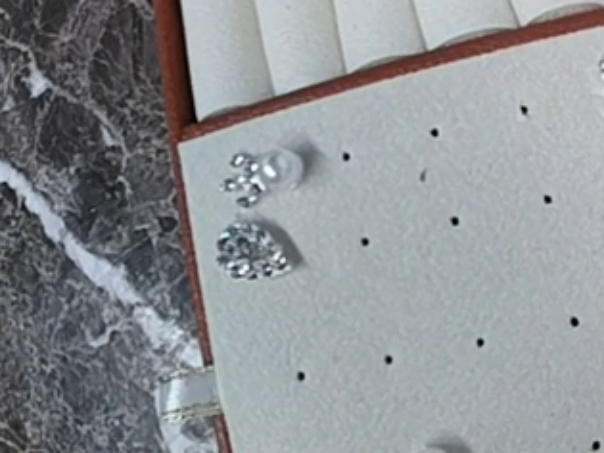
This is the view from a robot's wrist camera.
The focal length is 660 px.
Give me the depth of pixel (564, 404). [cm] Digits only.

8.8

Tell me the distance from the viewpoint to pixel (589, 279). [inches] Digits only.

3.5

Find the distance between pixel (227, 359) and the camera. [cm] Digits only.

10.7

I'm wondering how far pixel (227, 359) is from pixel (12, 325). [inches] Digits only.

3.2

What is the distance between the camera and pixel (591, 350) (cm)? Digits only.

8.8

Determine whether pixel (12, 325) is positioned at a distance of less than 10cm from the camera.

no

